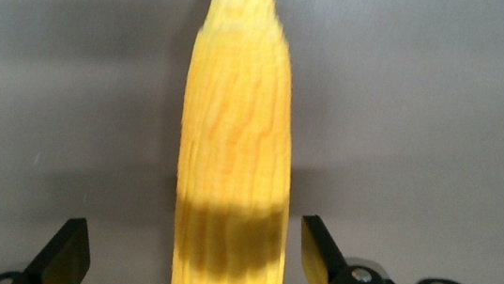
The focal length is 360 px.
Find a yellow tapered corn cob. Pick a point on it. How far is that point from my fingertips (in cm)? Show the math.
Where the fingertips would meet: at (196, 221), depth ≈ 16.4 cm
Yellow tapered corn cob: at (235, 141), depth ≈ 13.6 cm
Forward = object depth − fingertip depth = 13.6 − 16.4 = -2.8 cm
Right of the fingertips ≈ 1.6 cm
Down from the fingertips ≈ -4.0 cm
Total distance = √(forward² + right² + down²) = √((-2.8)² + 1.6² + (-4.0)²) = 5.1 cm
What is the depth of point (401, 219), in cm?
18.3
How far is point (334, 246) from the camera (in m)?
0.12
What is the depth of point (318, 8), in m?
0.16
